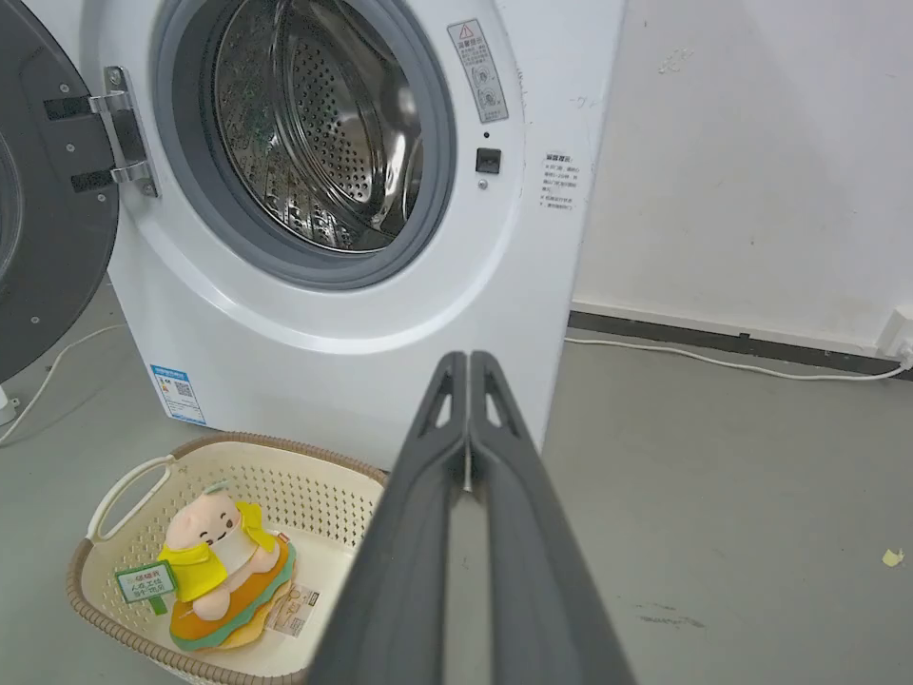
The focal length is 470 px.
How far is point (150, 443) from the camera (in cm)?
75.3
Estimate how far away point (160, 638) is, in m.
0.47
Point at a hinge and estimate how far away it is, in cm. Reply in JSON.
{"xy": [110, 106], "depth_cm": 47.9}
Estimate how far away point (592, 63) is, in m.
0.35
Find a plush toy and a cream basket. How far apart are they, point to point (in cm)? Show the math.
Plush toy: at (228, 559), depth ≈ 47.6 cm
Cream basket: at (318, 491), depth ≈ 58.0 cm
Gap across the image ≈ 7.4 cm
Depth gap = 58.0 - 47.6 = 10.4 cm
Straight-line distance = sqrt(gap across the image^2 + depth gap^2) = sqrt(7.4^2 + 10.4^2) = 12.8 cm
